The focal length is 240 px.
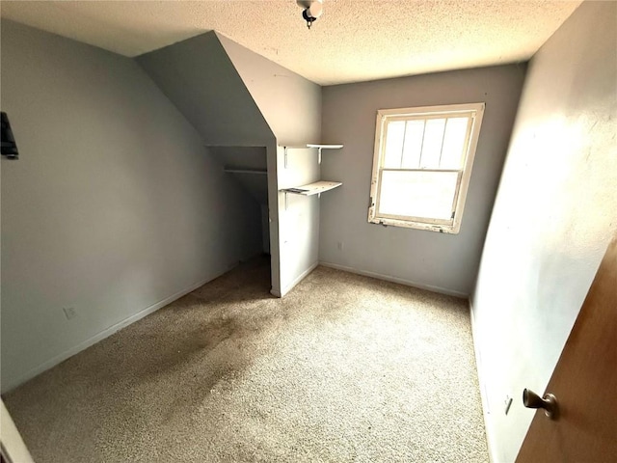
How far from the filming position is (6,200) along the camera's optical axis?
148 centimetres

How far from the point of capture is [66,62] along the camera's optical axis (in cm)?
161

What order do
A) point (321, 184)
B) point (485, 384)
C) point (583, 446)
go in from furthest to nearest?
point (321, 184) → point (485, 384) → point (583, 446)

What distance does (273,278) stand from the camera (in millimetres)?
2697

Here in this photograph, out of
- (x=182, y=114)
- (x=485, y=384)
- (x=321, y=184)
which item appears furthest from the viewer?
(x=321, y=184)

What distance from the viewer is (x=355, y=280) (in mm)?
3094

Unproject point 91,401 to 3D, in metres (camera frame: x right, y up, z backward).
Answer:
(-1.39, -1.09, -1.54)

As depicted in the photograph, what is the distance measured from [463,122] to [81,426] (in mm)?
3730

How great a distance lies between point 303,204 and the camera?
2.83 meters

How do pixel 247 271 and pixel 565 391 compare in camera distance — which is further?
pixel 247 271

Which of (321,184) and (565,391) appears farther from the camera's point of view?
(321,184)

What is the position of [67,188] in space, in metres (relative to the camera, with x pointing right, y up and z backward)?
(-1.73, 0.31, -1.72)

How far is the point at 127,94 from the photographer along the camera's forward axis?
1.96 meters

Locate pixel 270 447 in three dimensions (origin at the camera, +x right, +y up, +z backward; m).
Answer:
(-0.21, -1.18, -1.32)

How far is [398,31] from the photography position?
1.50m

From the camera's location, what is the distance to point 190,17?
138cm

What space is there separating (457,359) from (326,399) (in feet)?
3.63

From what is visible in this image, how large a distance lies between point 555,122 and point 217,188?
290 centimetres

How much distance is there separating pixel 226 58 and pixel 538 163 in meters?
2.08

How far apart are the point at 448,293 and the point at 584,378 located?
242cm

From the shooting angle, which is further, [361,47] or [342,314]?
[342,314]

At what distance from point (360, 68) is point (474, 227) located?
1940 mm

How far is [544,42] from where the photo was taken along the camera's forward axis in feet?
5.30
